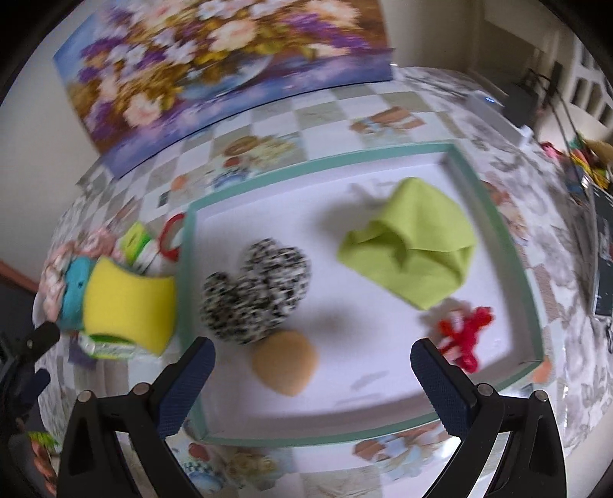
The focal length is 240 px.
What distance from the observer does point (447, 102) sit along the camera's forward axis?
10.08 inches

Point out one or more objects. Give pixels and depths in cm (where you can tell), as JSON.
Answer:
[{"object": "tan sponge", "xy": [286, 361], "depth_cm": 16.4}, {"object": "lime cloth", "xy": [413, 249]}, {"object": "white tray", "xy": [494, 230], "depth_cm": 16.6}]

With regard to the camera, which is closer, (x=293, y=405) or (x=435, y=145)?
(x=293, y=405)

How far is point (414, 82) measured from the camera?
28.6 centimetres

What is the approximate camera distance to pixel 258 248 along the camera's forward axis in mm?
188

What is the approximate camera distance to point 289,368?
162 millimetres

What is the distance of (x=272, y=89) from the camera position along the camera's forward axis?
29.9cm

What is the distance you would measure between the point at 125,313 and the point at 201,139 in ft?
0.996

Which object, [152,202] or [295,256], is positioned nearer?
[295,256]

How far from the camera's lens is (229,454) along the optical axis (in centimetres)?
15.7

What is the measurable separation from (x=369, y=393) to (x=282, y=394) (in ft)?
0.219

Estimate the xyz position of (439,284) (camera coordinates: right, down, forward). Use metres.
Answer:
(0.103, 0.011, 0.169)

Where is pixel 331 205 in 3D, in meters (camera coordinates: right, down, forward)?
(0.020, -0.062, 0.220)

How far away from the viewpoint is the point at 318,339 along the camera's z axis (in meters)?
0.180

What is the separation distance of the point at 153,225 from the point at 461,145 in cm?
42.3

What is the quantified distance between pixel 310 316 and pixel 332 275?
0.126 ft

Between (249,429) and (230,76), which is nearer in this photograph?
(249,429)

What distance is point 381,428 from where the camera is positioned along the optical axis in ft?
0.438
